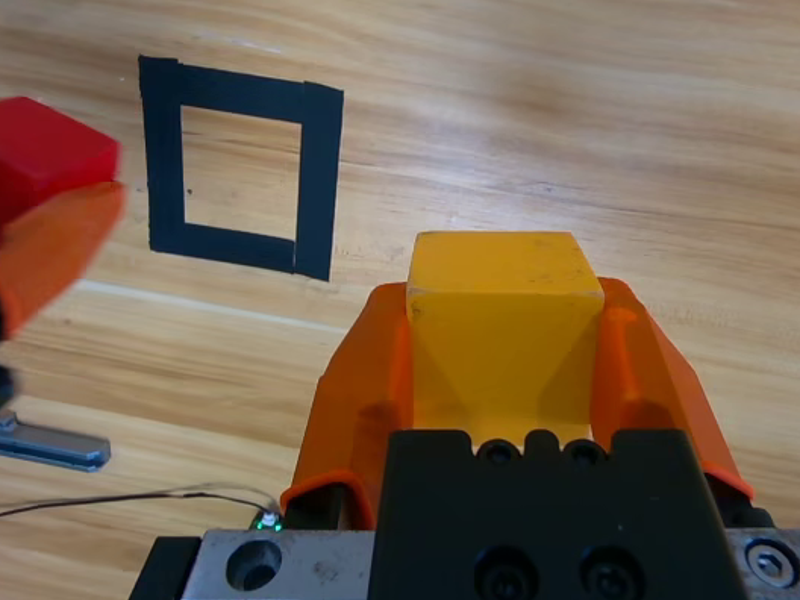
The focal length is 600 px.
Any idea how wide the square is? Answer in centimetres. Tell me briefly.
10.2 centimetres, roughly.

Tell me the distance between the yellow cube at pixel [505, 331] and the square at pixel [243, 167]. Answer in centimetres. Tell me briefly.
22.6 centimetres or so.

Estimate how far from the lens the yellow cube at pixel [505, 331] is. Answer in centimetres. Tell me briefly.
About 12.7 centimetres.

